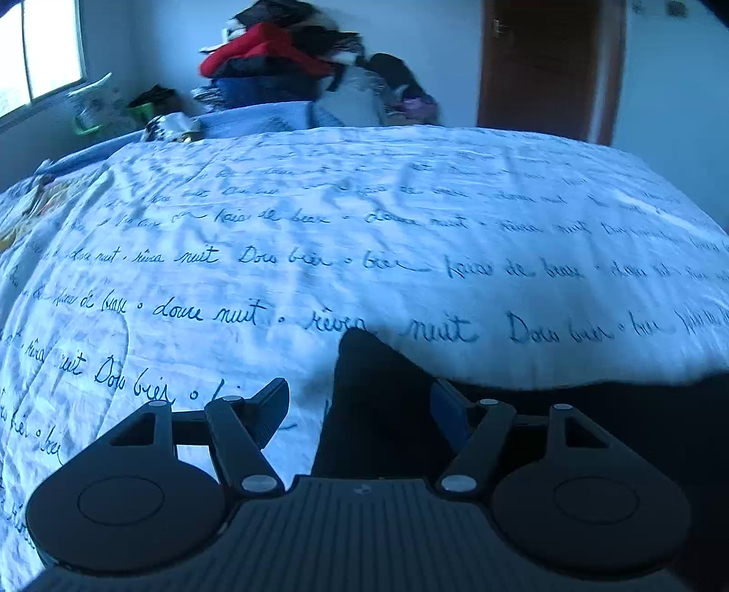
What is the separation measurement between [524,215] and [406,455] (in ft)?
0.857

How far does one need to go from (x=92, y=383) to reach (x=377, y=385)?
0.195 meters

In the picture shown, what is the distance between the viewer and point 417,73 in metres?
1.844

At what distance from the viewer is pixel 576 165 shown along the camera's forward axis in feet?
1.353

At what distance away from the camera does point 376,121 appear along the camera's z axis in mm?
1673

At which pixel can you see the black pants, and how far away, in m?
(378,401), 0.156 m

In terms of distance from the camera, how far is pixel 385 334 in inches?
7.93

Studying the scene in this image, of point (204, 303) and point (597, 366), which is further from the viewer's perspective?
point (204, 303)

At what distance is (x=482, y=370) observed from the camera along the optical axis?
0.178 m

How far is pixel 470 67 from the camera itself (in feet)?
5.747

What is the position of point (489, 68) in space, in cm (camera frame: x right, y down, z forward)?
(80.5, -152.6, 168.4)

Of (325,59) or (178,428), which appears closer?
(178,428)

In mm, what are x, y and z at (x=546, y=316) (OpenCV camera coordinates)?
(121, 5, 203)

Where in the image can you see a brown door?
(547, 64)

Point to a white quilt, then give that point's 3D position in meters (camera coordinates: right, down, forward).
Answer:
(365, 237), at (0.002, -0.058, 0.279)

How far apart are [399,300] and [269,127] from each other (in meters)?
0.791

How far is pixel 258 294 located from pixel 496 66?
2.286 metres

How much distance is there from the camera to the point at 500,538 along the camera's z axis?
4.6cm

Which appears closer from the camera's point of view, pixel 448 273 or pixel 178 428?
pixel 178 428

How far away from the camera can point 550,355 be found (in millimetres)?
181
